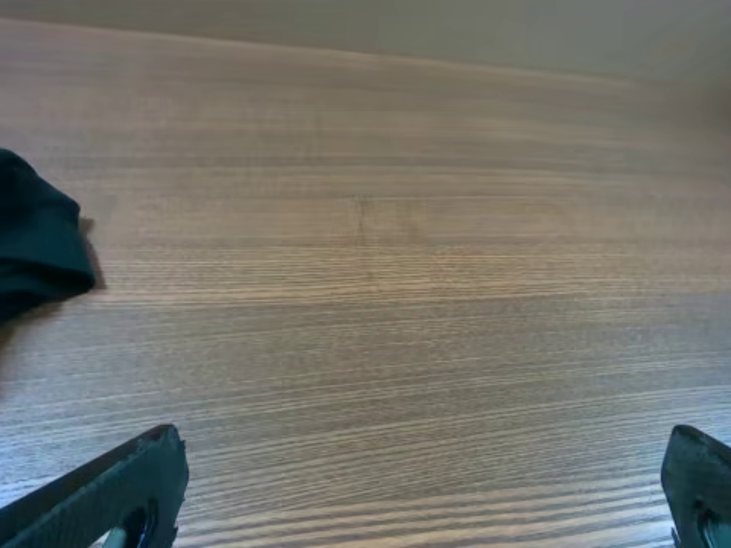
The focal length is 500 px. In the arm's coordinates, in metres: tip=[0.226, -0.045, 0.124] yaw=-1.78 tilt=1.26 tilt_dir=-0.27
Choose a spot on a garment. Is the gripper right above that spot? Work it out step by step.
Garment: at (17, 267)
Where the gripper would land: below the picture
Offset right in the picture ≈ -0.188 m
Offset up in the picture ≈ 0.133 m
Picture right, in the arm's axes = (cos(yaw), sin(yaw)) = (cos(-1.78), sin(-1.78)) = (-0.208, -0.978)
Picture up, in the arm's axes = (-sin(yaw), cos(yaw)) = (0.978, -0.208)
Move = offset right * picture right + offset up * picture up = -0.188 * (-0.208, -0.978) + 0.133 * (0.978, -0.208) = (0.169, 0.156) m
Target = tip + move = (0.226, -0.045) + (0.169, 0.156) = (0.395, 0.111) m
Distance to move = sqrt(0.169^2 + 0.156^2) = 0.230 m
Lined up (within 0.02 m)? 0.230 >= 0.02, so no
